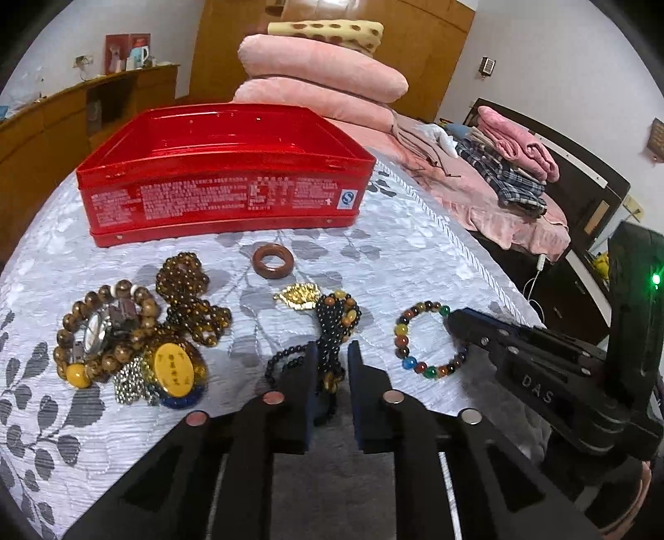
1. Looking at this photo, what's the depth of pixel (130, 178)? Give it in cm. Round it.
12 cm
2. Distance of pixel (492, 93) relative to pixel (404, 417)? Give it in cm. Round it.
304 cm
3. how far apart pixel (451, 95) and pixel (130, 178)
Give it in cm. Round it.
362 cm
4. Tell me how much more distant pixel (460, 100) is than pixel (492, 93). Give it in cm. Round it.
51 cm
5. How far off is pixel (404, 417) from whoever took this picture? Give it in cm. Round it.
7 cm
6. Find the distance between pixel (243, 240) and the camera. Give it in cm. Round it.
19 cm
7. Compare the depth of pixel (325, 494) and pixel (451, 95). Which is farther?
Pixel (451, 95)
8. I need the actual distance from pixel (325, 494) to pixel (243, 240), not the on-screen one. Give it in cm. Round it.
18 cm
